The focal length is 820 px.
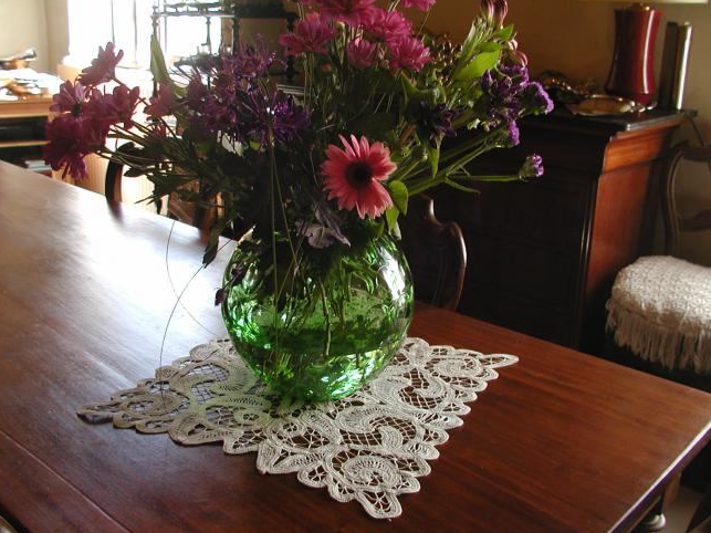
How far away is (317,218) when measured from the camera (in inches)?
33.1

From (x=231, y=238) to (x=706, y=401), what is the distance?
655mm

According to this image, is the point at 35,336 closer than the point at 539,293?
Yes

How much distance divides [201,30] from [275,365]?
3546 millimetres

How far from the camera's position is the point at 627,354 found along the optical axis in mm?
2247

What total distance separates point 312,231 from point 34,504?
0.39 meters

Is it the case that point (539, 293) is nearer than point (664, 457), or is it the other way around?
point (664, 457)

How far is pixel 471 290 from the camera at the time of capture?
2577 mm

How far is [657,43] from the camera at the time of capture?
2.54 metres

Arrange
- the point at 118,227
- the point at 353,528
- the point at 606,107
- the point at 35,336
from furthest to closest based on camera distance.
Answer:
1. the point at 606,107
2. the point at 118,227
3. the point at 35,336
4. the point at 353,528

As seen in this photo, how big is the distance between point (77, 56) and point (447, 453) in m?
4.97

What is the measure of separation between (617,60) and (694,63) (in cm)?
27

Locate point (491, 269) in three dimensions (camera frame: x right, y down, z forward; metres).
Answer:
(0.42, 0.01, 2.53)

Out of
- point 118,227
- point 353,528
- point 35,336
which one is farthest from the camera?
point 118,227

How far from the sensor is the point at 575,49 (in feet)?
8.91

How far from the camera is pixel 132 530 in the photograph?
2.54 feet

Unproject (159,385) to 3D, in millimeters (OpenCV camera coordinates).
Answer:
(-254, 155, 1063)

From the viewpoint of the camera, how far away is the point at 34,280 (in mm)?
1426

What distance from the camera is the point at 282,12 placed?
135 inches

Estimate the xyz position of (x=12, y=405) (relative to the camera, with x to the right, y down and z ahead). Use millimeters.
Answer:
(-420, 170, 1000)

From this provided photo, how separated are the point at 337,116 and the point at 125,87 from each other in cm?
23

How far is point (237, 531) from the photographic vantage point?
78 centimetres

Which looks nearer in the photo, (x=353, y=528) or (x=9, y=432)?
(x=353, y=528)
